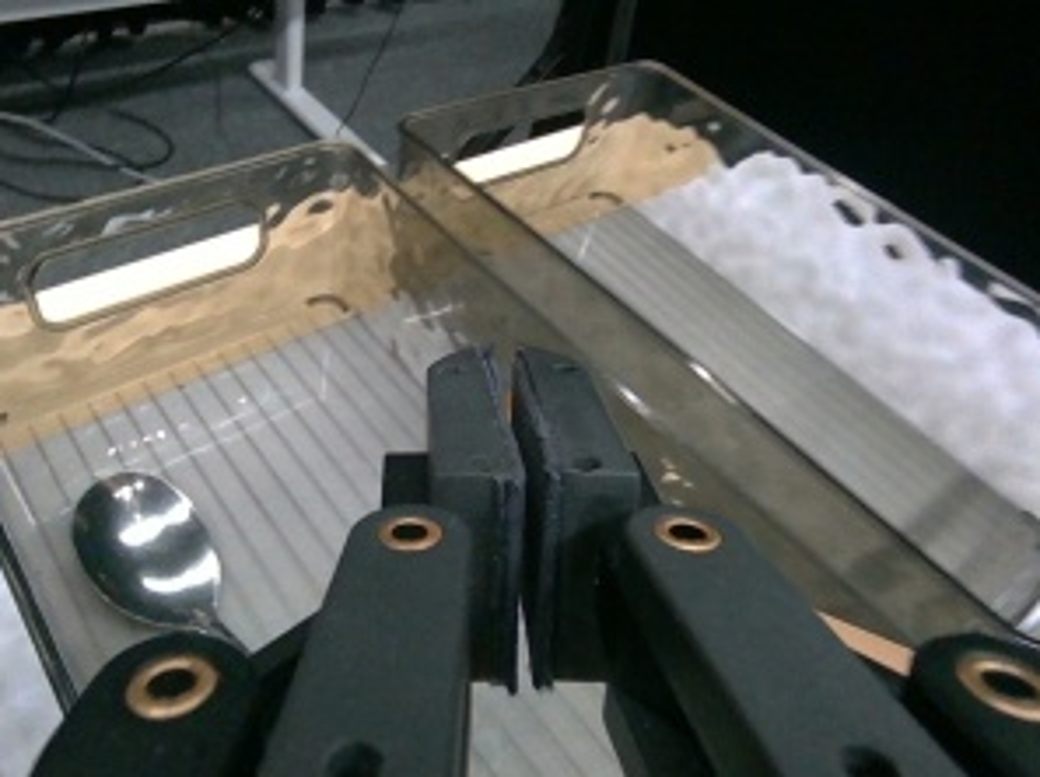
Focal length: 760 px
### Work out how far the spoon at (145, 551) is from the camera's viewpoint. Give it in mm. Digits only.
228

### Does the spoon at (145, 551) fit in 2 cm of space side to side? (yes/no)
No

